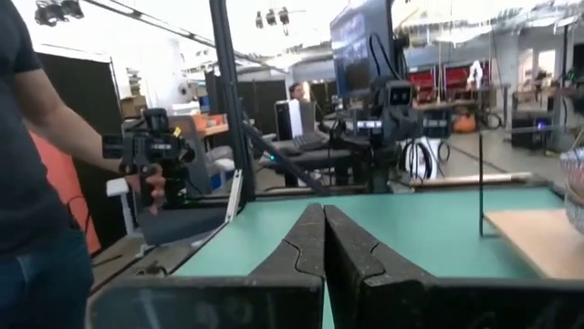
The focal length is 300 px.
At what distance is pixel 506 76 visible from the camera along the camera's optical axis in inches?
182.56

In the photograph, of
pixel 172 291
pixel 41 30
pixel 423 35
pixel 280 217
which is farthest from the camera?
pixel 423 35

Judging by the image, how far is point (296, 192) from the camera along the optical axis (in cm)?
90.7

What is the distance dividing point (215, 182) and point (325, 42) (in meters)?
3.24

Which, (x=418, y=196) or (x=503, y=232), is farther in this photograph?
(x=418, y=196)

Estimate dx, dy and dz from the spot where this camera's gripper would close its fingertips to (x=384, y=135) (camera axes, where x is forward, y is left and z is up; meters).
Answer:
(0.495, -0.175, 0.079)

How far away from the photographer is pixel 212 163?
2567mm

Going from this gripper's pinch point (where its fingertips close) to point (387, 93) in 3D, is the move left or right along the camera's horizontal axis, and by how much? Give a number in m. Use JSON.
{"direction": "right", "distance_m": 0.181}

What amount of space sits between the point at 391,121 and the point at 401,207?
0.23m

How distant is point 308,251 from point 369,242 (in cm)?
1.6

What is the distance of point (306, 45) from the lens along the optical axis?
4804 mm

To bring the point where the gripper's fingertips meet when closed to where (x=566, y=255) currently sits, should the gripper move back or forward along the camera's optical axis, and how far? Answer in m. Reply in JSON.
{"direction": "forward", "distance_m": 0.236}

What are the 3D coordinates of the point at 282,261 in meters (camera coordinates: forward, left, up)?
(0.064, 0.003, -0.021)

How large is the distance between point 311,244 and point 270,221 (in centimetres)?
67.3

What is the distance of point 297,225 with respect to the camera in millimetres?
85

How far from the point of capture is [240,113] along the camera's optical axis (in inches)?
31.89

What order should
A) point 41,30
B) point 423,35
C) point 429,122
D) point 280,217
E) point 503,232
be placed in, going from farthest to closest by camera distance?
1. point 423,35
2. point 41,30
3. point 280,217
4. point 429,122
5. point 503,232

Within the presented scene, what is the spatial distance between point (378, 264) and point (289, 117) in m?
2.08

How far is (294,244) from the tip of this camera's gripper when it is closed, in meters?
0.04

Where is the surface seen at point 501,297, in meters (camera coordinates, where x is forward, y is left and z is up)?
(0.034, -0.024, -0.015)

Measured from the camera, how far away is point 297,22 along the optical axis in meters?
4.72

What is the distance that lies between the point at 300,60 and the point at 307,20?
0.62 m

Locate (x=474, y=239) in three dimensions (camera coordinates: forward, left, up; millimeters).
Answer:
(519, -321, -133)

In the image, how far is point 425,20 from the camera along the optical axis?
15.092ft

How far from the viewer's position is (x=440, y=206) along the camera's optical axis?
2.223 feet

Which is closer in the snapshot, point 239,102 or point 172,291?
point 172,291
